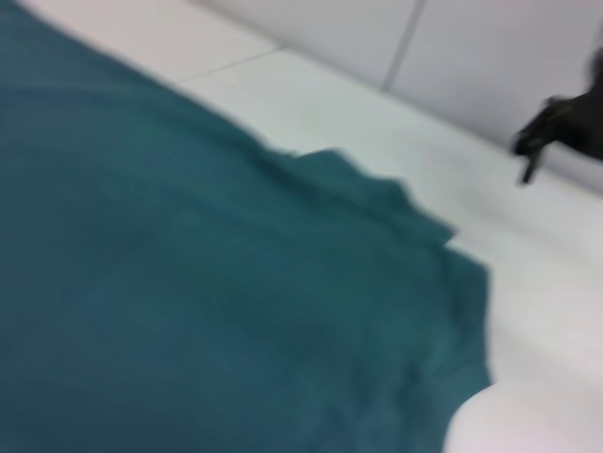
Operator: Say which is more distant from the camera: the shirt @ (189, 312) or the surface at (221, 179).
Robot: The surface at (221, 179).
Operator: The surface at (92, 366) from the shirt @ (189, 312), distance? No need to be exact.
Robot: 75 millimeters.
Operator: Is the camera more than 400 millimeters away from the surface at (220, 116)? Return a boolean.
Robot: True
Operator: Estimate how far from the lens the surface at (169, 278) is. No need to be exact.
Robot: 400 millimeters.
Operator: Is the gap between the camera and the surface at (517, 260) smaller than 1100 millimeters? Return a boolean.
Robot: True
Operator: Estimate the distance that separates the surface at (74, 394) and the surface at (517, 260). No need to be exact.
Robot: 433 millimeters.
